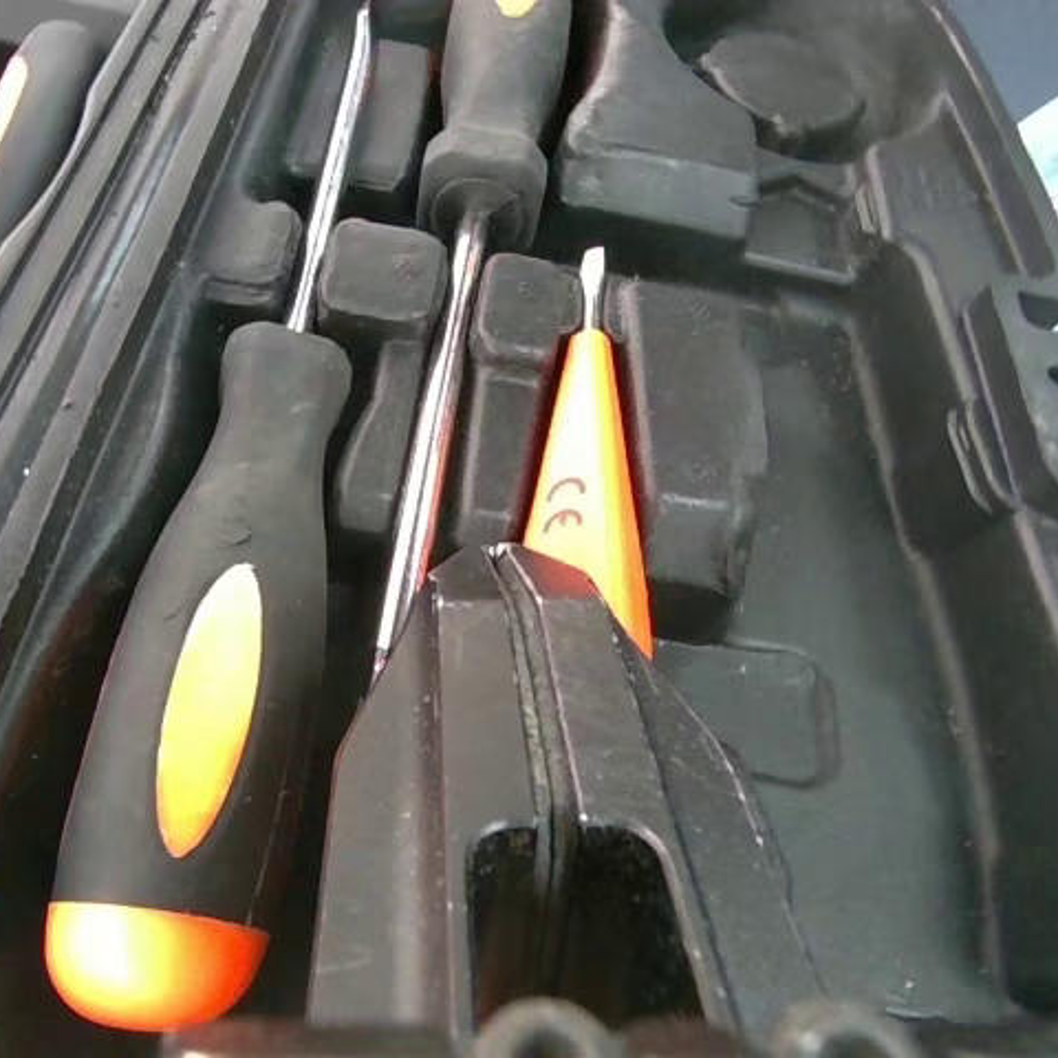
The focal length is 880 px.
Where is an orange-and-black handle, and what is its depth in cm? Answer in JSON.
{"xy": [186, 805], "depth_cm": 8.2}
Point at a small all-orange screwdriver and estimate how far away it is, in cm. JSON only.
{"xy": [583, 523], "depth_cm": 10.7}
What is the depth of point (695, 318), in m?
0.129
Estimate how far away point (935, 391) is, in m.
0.135
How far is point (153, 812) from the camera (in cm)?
8.1
